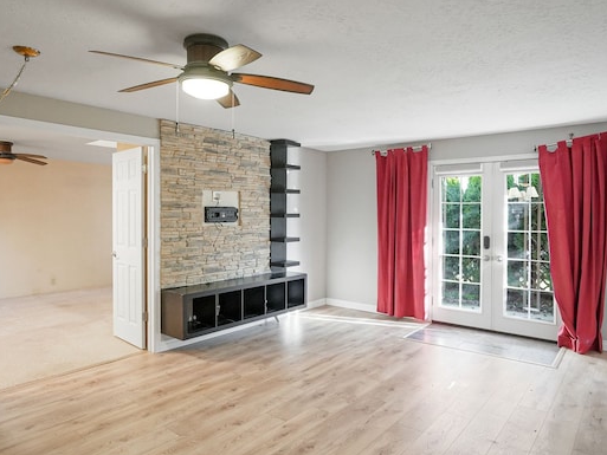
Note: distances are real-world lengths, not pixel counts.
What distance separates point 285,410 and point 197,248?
2.32 metres

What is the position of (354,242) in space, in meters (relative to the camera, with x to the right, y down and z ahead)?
(0.77, 0.23, 6.52)

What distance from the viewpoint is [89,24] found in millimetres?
2240

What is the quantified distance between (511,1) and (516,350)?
373 cm

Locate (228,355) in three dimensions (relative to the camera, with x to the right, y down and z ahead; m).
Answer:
(-0.76, 1.31, 4.42)

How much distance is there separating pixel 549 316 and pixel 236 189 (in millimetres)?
3970

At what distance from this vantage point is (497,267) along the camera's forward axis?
5189 millimetres

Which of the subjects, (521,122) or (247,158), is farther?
(247,158)

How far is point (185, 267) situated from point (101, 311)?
254 cm

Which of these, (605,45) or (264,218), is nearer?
(605,45)

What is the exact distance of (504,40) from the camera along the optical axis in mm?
2413

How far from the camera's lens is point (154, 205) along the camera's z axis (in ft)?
14.8

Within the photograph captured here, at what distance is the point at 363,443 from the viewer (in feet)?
8.93

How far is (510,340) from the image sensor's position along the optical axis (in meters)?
4.89

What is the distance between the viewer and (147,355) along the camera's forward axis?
175 inches

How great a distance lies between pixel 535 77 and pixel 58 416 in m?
4.19

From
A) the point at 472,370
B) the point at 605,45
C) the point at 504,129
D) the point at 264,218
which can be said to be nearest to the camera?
the point at 605,45

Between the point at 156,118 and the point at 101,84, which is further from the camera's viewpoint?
the point at 156,118

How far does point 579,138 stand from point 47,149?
7.14 m

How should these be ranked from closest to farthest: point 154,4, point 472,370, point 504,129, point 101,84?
point 154,4 < point 101,84 < point 472,370 < point 504,129

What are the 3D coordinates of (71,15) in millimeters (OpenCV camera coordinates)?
(-1165, -1064, 2147)

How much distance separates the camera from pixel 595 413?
3130 millimetres

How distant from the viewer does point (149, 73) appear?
3.04 metres
